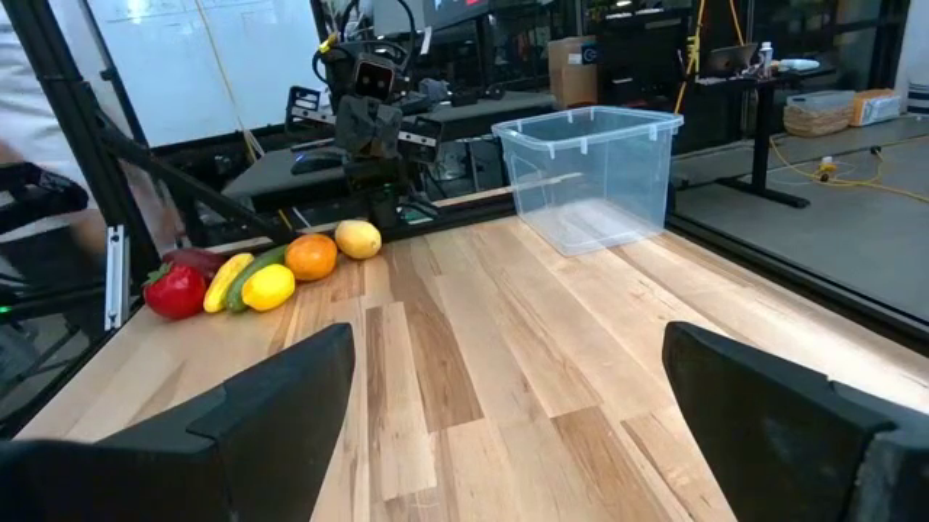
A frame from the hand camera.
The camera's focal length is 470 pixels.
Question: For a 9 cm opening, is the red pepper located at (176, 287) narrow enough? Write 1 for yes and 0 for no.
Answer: 1

